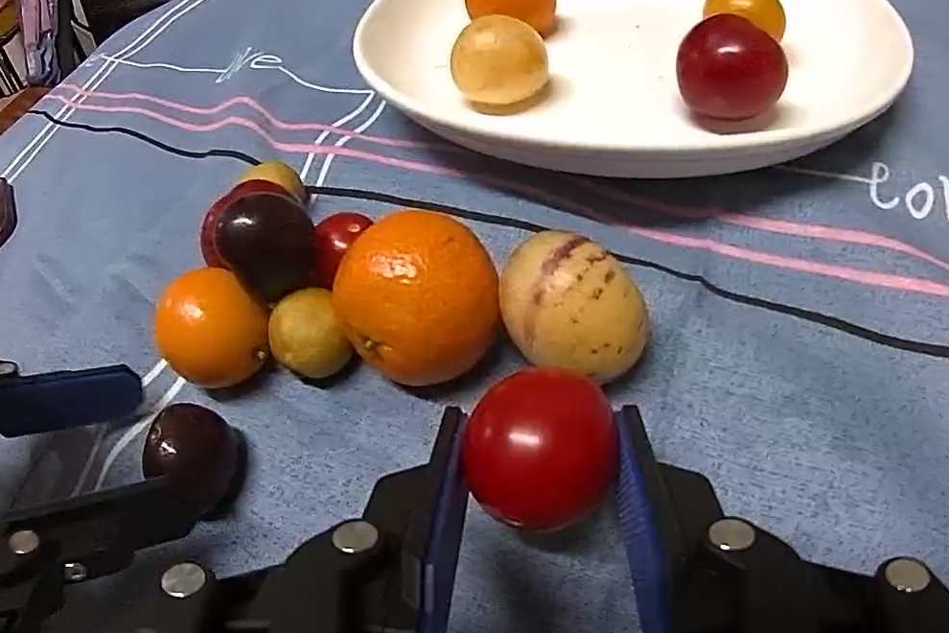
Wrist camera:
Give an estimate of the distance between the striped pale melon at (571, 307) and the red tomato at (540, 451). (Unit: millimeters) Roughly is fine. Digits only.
40
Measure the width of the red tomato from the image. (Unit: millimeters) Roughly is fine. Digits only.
30
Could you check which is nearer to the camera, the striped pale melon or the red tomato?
red tomato
